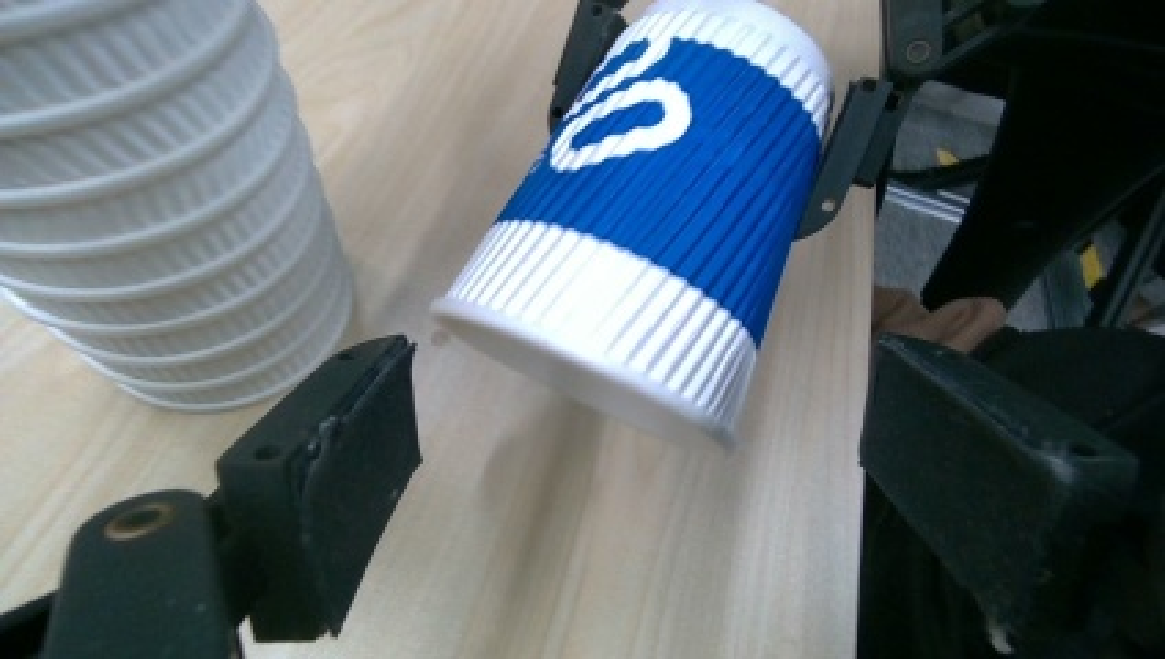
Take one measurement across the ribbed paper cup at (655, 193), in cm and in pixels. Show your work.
Physical size ≈ 5.7 cm
Edges: (550, 141), (783, 258)
Size in the image = √((783 - 550)² + (258 - 141)²) = 261 px
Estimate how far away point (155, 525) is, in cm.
6.1
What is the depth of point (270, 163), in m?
0.135
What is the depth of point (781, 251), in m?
0.131
